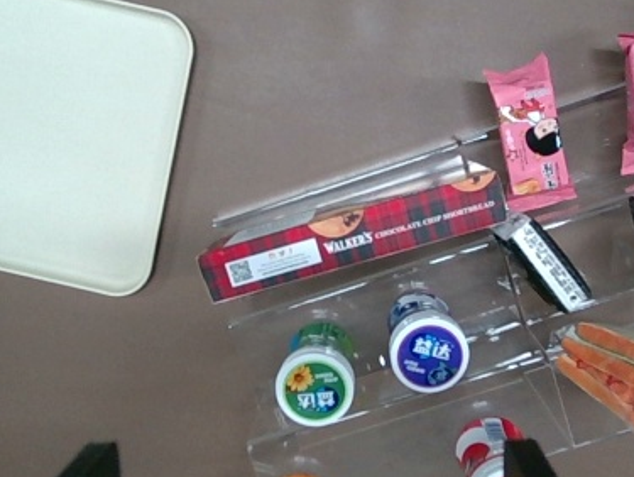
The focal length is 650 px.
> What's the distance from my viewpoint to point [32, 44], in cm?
It's roughly 60.5 cm from the lens.
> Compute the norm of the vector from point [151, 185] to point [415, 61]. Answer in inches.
Roughly 10.6 in in a straight line.
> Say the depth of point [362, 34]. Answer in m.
0.584 m, roughly.
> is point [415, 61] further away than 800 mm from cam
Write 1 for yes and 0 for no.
0
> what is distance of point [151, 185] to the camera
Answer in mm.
It's about 615 mm away.
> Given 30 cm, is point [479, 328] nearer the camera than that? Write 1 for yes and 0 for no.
0
